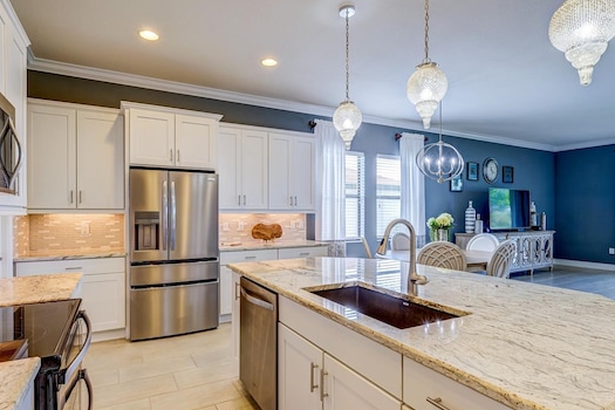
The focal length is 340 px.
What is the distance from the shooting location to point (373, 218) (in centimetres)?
565

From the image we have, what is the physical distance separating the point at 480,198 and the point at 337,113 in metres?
5.55

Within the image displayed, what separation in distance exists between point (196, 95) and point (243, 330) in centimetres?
307

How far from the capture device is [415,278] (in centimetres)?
175

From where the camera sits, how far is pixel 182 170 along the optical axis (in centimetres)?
369

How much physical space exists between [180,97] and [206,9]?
1.73m

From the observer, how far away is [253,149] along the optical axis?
4.36 metres

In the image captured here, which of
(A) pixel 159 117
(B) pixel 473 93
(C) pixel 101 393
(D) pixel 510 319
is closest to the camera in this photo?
(D) pixel 510 319

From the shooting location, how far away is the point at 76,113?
3324mm

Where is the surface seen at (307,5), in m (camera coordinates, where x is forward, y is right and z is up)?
(2.60, -0.01, 1.47)

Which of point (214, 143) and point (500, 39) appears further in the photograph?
point (214, 143)

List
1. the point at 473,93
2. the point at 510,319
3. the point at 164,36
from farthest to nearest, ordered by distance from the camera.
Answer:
the point at 473,93
the point at 164,36
the point at 510,319

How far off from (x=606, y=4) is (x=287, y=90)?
3287mm

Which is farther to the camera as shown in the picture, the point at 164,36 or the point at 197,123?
the point at 197,123

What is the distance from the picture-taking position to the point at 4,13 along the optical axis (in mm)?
1880

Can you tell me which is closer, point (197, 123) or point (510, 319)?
point (510, 319)

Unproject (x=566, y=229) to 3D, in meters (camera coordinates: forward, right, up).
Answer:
(8.48, 6.01, -0.58)

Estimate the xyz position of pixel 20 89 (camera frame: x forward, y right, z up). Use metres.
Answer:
(2.25, -1.99, 0.80)

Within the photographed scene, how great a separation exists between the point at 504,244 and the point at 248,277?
2509 mm

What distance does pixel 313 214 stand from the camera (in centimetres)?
499

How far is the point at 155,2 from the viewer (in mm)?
2490

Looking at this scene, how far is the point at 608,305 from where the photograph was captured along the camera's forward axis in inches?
60.1

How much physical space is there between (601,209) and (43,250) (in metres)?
10.1
